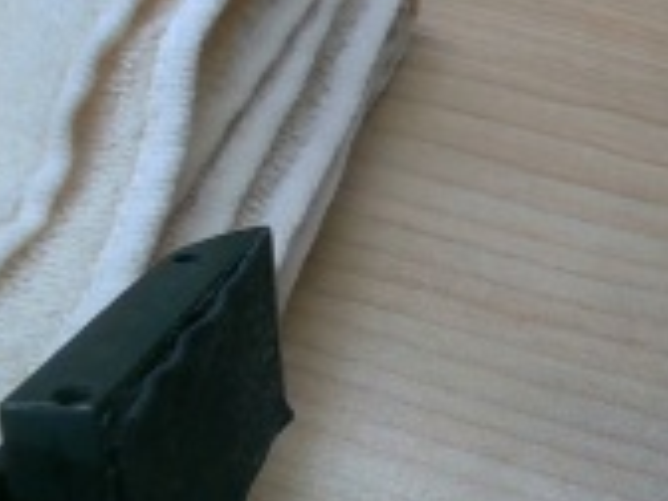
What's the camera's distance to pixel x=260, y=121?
140mm
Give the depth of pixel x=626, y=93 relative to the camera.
162mm
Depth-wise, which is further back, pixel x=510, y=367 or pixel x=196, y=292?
pixel x=510, y=367
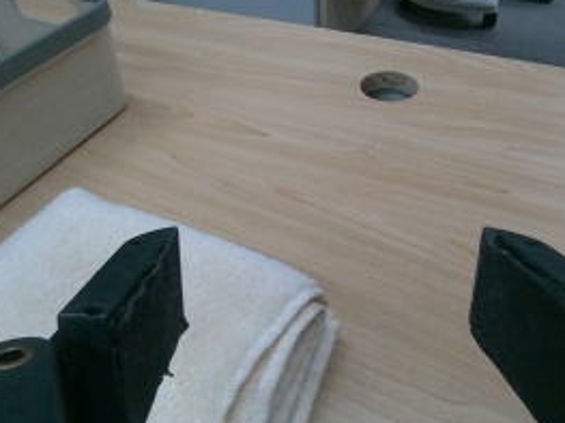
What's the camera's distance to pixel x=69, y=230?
216mm
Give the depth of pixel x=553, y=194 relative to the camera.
296mm
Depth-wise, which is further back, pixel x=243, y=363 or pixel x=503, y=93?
pixel x=503, y=93
